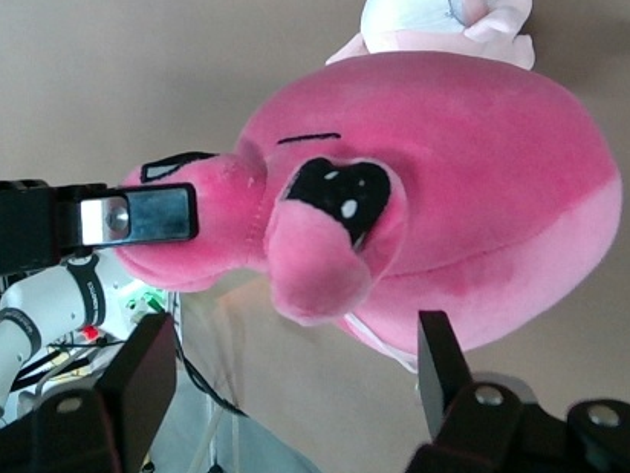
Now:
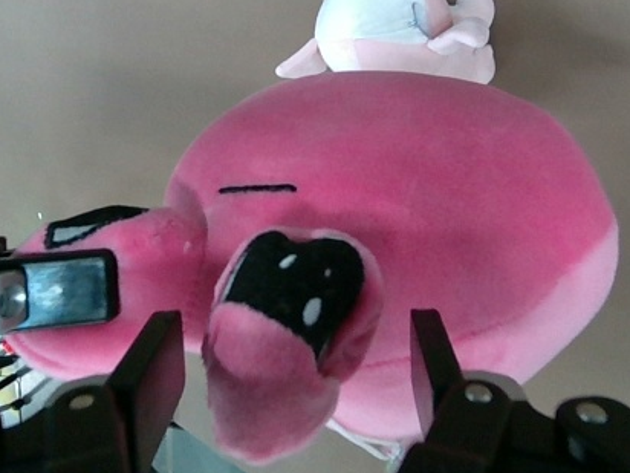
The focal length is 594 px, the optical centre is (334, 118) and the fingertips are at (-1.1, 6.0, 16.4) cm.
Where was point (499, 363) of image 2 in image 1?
[506, 285]
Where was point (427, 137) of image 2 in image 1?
[449, 95]
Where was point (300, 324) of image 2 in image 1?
[339, 215]
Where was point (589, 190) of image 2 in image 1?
[592, 144]
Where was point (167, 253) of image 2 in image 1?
[235, 186]
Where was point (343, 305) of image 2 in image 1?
[374, 209]
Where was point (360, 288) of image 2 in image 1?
[387, 199]
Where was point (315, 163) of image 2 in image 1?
[356, 116]
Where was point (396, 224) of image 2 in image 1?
[420, 161]
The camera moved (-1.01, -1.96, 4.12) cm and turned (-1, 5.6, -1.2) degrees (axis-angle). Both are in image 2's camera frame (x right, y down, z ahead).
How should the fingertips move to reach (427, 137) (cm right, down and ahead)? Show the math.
Same point in image 1: (449, 95)
Lens distortion: small
Corrected for the turn = (449, 95) rotated by (1, -5.6, 1.2) degrees = (390, 87)
Parallax in y = 87 - 137 = -50 px
Pixels from centre = 87 - 118 = -31 px
Depth = (focal length * move down - pixels from centre * move ahead) / parallax = (594 * (-1.96) - (-31) * 4.12) / (-50) = (-1164.24 - (-127.72)) / (-50) = -1036.52 / (-50) = 20.7 cm
Right of the camera = (x - centre x) * depth / focal length = (427 - 334) * 20.7 / 594 = 3.2 cm
Down from the camera = (y - centre y) * depth / focal length = (137 - 118) * 20.7 / 594 = 0.7 cm
From the fingertips = (right, down, depth) - fingertips = (3.2, 0.7, 20.7) - (-1.1, 6.0, 16.4) = (4.3, -5.3, 4.3) cm
Between the fingers? no
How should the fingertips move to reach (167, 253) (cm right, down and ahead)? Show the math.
Same point in image 1: (235, 186)
Lens distortion: small
Corrected for the turn = (235, 186) rotated by (1, -5.6, 1.2) degrees = (173, 174)
Parallax in y = 174 - 253 = -79 px
Pixels from centre = 174 - 118 = 56 px
Depth = (focal length * move down - pixels from centre * move ahead) / parallax = (594 * (-1.96) - 56 * 4.12) / (-79) = (-1164.24 - 230.72) / (-79) = -1394.96 / (-79) = 17.7 cm
Right of the camera = (x - centre x) * depth / focal length = (167 - 334) * 17.7 / 594 = -5.0 cm
Down from the camera = (y - centre y) * depth / focal length = (253 - 118) * 17.7 / 594 = 4.0 cm
From the fingertips = (right, down, depth) - fingertips = (-5.0, 4.0, 17.7) - (-1.1, 6.0, 16.4) = (-3.9, -2.0, 1.3) cm
Between the fingers? no
